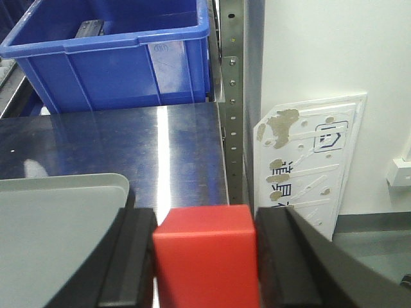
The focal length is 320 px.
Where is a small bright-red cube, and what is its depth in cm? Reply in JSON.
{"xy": [204, 246], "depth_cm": 9.5}
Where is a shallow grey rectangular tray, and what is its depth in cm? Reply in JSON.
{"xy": [52, 219], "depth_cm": 38.9}
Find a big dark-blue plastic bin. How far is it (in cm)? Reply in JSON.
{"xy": [116, 57], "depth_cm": 53.0}
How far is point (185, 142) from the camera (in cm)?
49.3
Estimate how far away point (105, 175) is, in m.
0.42
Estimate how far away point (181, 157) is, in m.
0.47
